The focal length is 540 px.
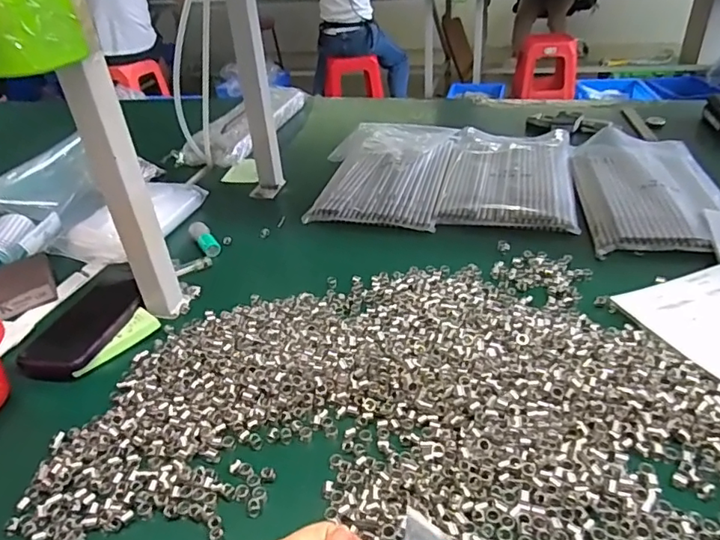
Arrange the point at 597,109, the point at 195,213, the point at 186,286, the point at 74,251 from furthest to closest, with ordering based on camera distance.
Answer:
the point at 597,109, the point at 195,213, the point at 74,251, the point at 186,286

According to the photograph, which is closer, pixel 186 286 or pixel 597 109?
pixel 186 286

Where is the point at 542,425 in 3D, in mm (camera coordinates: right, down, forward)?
(145, 124, 427)

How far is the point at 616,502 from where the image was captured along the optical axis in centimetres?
37.4

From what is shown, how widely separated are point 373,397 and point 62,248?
50.8 centimetres

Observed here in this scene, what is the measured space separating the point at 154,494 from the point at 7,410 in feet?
0.683

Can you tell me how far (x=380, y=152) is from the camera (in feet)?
2.971

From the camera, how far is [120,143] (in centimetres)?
50.2

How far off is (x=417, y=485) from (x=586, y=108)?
101.4cm

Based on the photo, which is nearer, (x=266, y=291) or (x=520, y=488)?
(x=520, y=488)

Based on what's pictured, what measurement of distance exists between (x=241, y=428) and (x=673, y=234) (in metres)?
0.549

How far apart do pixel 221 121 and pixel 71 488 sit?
79.0cm

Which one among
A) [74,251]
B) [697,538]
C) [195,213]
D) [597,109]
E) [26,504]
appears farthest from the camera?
[597,109]

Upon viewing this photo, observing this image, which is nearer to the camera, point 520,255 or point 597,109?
point 520,255

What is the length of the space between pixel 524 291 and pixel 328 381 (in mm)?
251

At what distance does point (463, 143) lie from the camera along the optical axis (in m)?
0.936

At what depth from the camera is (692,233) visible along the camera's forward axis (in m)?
0.653

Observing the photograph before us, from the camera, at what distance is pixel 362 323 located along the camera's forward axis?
0.555m

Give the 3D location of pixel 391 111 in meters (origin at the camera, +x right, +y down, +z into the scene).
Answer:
(0.074, -0.370, 1.252)

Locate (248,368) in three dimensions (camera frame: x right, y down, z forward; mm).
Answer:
(-102, 90, 493)

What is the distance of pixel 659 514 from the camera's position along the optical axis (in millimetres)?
367

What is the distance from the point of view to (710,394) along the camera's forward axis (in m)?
0.440

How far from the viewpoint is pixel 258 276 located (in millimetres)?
688
